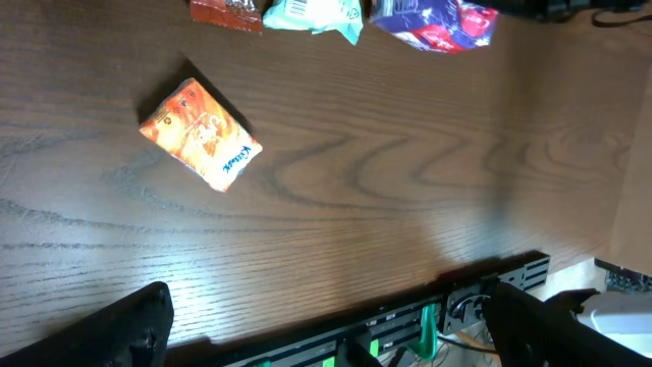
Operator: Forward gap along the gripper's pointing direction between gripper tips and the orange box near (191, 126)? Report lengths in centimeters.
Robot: 15.6 centimeters
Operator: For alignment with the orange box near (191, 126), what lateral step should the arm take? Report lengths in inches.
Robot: left by 3.8 inches
